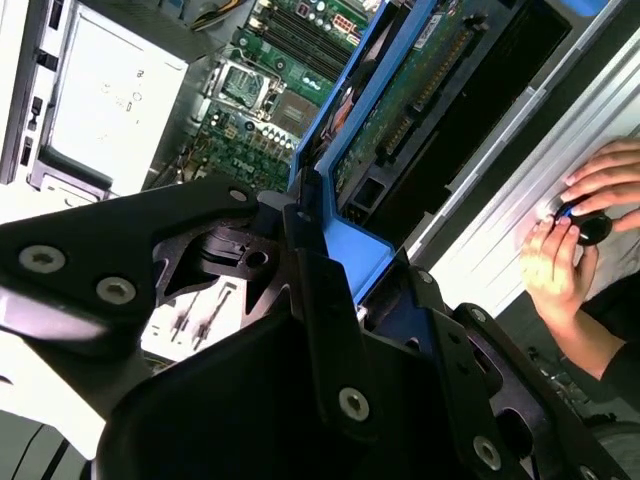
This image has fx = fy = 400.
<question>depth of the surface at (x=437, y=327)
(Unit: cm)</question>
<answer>9.8 cm</answer>
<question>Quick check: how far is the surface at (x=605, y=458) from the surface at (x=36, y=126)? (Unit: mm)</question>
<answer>374 mm</answer>
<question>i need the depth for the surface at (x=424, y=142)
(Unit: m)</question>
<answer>0.124 m</answer>
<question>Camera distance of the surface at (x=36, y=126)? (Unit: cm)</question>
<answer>29.7 cm</answer>
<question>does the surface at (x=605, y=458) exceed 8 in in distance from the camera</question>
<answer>no</answer>
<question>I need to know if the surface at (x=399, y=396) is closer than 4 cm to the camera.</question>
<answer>no</answer>
